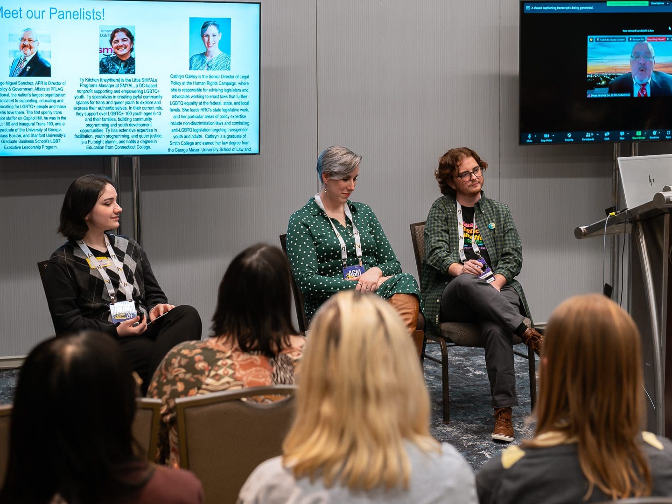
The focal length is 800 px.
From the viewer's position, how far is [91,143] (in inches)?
173

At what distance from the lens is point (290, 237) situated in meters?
3.81

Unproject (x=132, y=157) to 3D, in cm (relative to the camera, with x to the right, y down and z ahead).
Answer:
(-118, -54, 459)

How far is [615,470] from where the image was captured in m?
1.42

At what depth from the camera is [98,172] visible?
4679 mm

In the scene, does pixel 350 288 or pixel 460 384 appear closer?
pixel 350 288

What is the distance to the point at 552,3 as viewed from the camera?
4809mm

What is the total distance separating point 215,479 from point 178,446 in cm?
15

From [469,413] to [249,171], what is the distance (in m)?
2.04

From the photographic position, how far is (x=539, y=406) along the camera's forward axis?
152 centimetres

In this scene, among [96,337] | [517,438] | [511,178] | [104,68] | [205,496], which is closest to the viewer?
[96,337]

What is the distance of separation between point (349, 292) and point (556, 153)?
14.0 ft

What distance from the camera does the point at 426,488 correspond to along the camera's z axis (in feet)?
4.14

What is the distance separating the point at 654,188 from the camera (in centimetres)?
349

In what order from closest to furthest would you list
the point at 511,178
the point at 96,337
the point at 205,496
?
the point at 96,337
the point at 205,496
the point at 511,178

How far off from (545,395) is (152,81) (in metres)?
3.47

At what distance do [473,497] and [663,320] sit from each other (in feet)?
6.33

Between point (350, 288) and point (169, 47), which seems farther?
point (169, 47)

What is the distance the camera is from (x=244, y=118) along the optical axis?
4.59 metres

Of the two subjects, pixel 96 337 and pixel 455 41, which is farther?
pixel 455 41

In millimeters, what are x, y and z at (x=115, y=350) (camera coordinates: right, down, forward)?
(-351, 156, 1266)

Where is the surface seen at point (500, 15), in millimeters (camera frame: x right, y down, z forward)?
(1059, -1529, 5137)

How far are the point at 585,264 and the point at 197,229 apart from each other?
8.64ft
